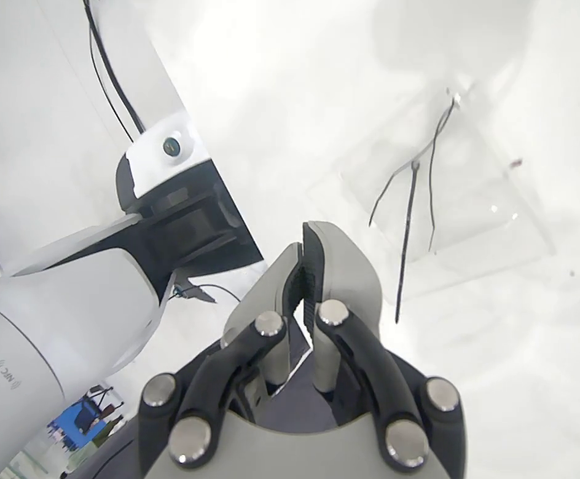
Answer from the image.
The range from the camera to the point at <573, 328> is 0.18 metres.
Measured from the camera, the point at <375, 251> is 0.22 metres away.
The camera sees the point at <513, 229> at a depth of 0.17 metres.
